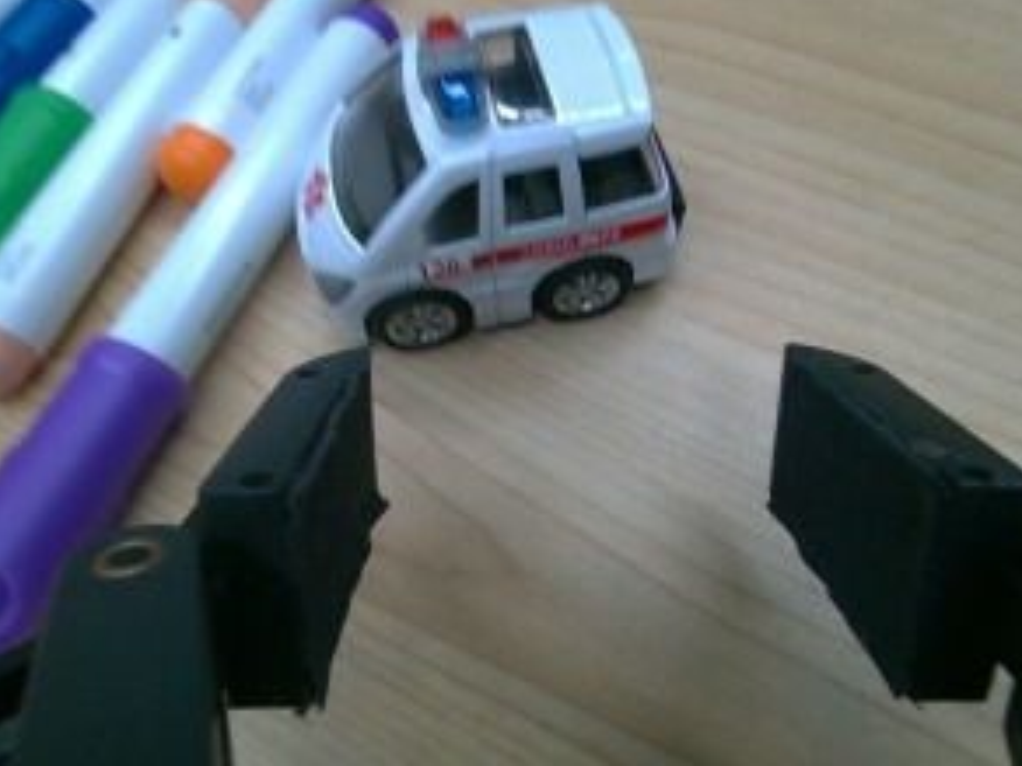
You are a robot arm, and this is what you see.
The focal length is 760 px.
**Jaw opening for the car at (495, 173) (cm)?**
Just about 5.9 cm.

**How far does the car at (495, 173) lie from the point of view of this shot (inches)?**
The depth is 4.1 in.

